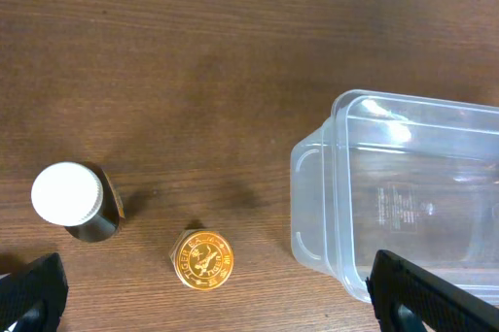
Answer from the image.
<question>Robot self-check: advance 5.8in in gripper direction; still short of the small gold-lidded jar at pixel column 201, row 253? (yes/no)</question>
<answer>No.</answer>
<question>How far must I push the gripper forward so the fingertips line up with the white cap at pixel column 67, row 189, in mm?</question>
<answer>55mm ahead.</answer>
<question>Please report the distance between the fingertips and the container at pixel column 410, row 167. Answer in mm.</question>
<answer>Around 298mm, I'd say.</answer>
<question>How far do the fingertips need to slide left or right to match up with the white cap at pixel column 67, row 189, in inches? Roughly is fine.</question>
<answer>Looks like 3in left.</answer>
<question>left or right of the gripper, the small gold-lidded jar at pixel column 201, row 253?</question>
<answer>It's left for the small gold-lidded jar at pixel column 201, row 253.</answer>
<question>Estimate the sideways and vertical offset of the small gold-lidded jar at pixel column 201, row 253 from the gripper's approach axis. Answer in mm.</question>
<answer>In the gripper's own frame, pointing the fingers straight at the small gold-lidded jar at pixel column 201, row 253 calls for a shift of 12mm left and 78mm down.</answer>
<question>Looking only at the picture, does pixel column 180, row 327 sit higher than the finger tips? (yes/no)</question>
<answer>No.</answer>
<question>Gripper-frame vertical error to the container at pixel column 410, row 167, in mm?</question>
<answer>The up/down move of the end effector in its own frame that lines it up with the container at pixel column 410, row 167 is 77mm down.</answer>
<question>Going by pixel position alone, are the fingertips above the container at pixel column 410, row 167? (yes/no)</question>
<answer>No.</answer>
